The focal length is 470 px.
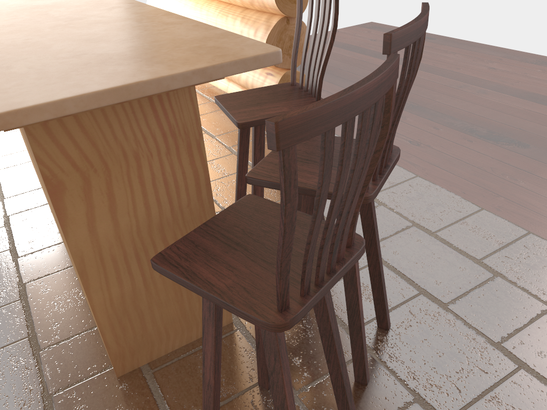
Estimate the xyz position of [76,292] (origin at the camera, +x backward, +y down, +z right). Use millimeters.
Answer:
(-2413, 448, -1005)

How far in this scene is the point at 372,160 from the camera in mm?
1048

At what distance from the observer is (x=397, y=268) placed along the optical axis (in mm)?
2397

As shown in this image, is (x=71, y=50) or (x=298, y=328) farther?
(x=298, y=328)

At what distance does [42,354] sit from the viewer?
2.08 meters

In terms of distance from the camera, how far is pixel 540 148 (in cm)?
339

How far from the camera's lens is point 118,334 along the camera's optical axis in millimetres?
1856

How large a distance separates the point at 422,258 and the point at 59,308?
1.84 m

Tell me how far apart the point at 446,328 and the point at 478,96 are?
2990 millimetres

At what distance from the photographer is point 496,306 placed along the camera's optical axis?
6.99 feet

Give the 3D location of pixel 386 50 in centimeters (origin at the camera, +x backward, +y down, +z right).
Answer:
(-112, -37, 27)

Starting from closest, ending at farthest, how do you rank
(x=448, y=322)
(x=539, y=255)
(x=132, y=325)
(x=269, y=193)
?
1. (x=132, y=325)
2. (x=448, y=322)
3. (x=539, y=255)
4. (x=269, y=193)

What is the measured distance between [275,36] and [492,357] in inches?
108

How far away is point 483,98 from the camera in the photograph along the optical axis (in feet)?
14.1

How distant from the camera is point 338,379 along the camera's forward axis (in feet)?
4.77

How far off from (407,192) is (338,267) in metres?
2.03

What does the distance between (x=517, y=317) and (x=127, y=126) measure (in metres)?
1.79

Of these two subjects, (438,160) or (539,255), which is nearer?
(539,255)

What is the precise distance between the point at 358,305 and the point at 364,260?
2.68 ft

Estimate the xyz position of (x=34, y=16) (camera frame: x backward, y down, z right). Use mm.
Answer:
(-2099, -837, -1057)

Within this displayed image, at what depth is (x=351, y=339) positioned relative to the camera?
176 cm

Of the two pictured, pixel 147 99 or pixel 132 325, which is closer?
pixel 147 99

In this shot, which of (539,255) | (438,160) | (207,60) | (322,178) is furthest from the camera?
(438,160)
